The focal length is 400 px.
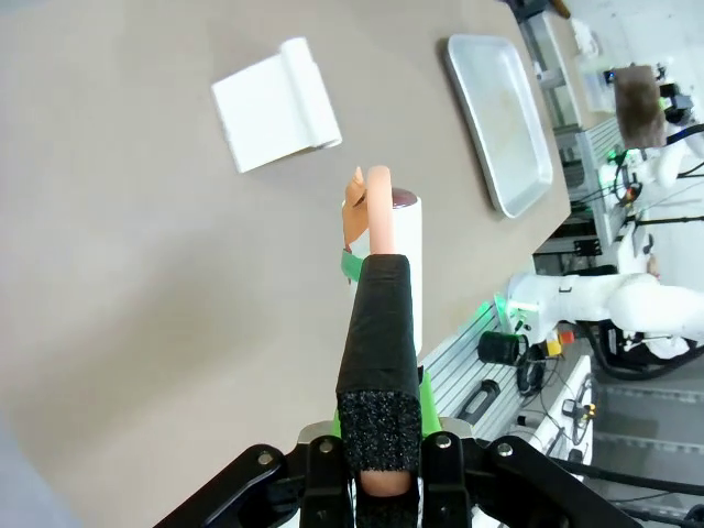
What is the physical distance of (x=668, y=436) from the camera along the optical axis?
229.9cm

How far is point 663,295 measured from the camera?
2.174 ft

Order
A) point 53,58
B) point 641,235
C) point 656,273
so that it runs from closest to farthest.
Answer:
1. point 53,58
2. point 641,235
3. point 656,273

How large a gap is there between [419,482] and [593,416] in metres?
1.477

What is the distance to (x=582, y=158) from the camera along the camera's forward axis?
1.652 m

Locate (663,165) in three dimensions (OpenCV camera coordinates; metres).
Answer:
(1.399, -0.470, 1.358)

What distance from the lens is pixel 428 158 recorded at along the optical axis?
1.943ft

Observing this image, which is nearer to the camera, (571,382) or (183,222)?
(183,222)

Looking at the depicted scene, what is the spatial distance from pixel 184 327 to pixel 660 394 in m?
3.865

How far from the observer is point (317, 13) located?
464mm

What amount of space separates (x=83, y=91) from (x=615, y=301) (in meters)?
0.997

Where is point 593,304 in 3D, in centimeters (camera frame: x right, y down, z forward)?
(57.3, 8.0, 82.6)

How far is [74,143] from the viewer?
0.966 feet

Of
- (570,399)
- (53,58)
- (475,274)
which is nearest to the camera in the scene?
(53,58)

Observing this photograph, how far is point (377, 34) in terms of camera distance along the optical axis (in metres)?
0.532

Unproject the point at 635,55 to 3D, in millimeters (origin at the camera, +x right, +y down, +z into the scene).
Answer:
(2338, -1773, 2349)

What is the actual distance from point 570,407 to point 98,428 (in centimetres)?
121.2

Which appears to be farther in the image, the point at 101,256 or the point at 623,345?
the point at 623,345

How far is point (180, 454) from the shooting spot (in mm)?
358

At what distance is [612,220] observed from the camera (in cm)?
177.1

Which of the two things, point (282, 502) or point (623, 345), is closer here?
point (282, 502)

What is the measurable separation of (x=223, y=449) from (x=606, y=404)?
148.26 inches

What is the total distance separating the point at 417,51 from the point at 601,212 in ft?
5.130
